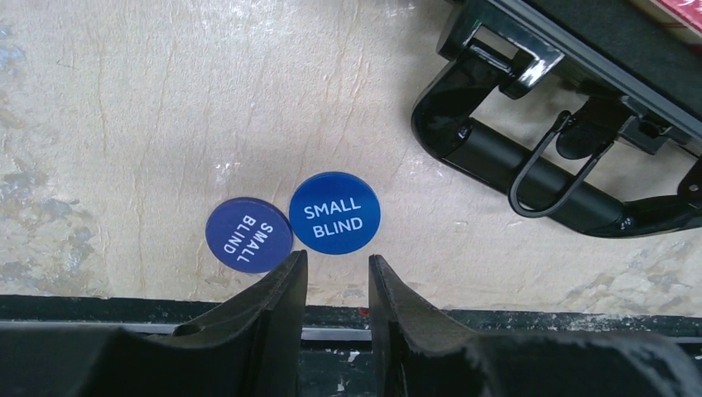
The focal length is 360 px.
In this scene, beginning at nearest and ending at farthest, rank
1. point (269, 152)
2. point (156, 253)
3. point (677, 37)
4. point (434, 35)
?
point (677, 37)
point (434, 35)
point (269, 152)
point (156, 253)

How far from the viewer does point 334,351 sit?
0.238m

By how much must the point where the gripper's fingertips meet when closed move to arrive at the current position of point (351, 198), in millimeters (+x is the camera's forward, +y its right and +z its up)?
(38, 5, 26)

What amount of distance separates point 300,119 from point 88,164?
112mm

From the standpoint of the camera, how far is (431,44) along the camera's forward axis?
0.156m

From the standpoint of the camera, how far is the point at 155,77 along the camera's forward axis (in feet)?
0.530

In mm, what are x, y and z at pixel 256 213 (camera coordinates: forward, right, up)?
(190, -54, -7)

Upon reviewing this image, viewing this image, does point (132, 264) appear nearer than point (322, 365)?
Yes

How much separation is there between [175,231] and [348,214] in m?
0.098

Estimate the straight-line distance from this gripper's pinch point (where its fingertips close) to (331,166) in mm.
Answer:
54

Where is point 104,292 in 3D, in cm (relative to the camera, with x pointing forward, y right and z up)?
(21.7, -15.5, -5.6)

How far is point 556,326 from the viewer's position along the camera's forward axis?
0.233m

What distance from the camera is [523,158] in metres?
0.155

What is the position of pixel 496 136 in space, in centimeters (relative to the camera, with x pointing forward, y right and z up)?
(15.3, 6.0, 2.8)

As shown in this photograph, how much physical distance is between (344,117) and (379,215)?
0.181 ft

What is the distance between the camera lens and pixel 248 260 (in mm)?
203

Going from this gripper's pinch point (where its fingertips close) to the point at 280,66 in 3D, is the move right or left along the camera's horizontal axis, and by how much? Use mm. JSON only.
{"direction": "left", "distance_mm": 27}

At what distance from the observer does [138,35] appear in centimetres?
15.4

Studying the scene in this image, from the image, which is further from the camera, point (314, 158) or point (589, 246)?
point (589, 246)

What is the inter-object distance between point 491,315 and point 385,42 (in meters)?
0.177

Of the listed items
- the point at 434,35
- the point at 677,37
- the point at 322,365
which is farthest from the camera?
the point at 322,365

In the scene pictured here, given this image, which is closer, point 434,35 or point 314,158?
point 434,35

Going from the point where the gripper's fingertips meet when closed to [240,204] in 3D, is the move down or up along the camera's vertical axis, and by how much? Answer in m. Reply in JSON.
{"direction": "up", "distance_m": 0.023}

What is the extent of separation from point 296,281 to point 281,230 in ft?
0.220

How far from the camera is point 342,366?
0.243 meters

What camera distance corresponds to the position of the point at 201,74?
0.529 ft

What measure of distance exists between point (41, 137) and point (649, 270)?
1.123ft
